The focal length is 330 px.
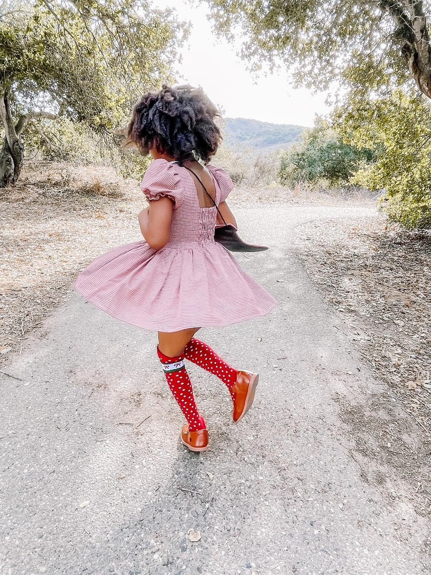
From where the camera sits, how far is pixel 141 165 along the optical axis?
25.6 ft

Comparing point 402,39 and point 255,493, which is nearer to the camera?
point 255,493

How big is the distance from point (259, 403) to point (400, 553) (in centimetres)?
104

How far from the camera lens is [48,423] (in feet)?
6.64

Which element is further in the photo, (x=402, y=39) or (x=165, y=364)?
(x=402, y=39)

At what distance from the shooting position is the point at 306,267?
4988 millimetres

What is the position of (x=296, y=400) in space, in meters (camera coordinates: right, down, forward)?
(0.56, 0.78, 2.30)

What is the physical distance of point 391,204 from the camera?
18.9 ft

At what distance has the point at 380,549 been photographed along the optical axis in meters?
1.42

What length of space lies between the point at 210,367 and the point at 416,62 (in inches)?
219

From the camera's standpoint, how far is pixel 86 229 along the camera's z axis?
6703 millimetres

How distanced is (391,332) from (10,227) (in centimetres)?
682

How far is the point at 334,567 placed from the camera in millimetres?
1351

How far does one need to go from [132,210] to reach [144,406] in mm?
7047

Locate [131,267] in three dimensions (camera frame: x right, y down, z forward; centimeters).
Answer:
(-41, -10, 165)

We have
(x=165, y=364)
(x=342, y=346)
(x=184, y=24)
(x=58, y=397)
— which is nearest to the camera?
(x=165, y=364)

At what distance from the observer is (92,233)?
6.52m

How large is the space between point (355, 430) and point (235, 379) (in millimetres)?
851

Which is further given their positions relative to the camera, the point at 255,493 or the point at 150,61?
the point at 150,61

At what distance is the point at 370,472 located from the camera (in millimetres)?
1776

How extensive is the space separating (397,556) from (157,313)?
1436 mm

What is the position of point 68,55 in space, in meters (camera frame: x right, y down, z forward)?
(-2.70, -4.25, 6.11)

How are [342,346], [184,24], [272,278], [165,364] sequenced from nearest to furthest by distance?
[165,364], [342,346], [272,278], [184,24]
